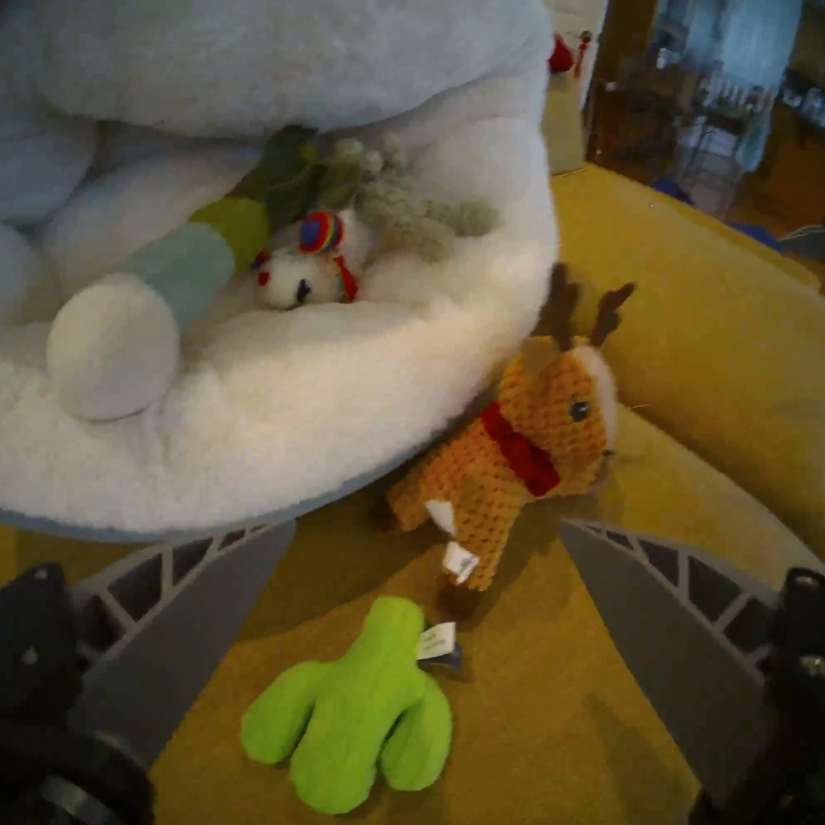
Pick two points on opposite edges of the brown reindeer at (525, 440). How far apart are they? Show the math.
Real size ≈ 16.6 cm
Endpoints: (447, 547), (618, 315)
Apparent size = √((618 - 447)² + (547 - 315)²) = 288 px
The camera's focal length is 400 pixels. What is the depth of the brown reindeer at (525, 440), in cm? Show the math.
Depth = focal length × real size / apparent size = 400 × 16.6 / 288 = 23.1 cm
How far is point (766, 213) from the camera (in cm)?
291.1
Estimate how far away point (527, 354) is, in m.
0.19
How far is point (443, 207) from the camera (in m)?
0.27
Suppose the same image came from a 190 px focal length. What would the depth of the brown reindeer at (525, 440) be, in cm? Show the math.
Depth = focal length × real size / apparent size = 190 × 16.6 / 288 = 11.0 cm
